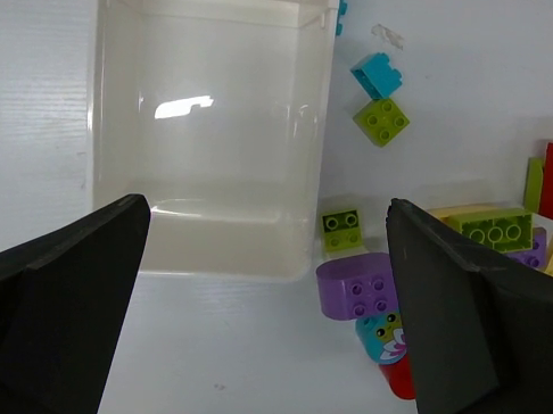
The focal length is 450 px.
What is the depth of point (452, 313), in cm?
9.0
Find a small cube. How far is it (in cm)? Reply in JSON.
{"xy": [356, 289], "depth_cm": 31.6}
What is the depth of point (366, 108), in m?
0.37
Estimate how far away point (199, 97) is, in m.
0.36
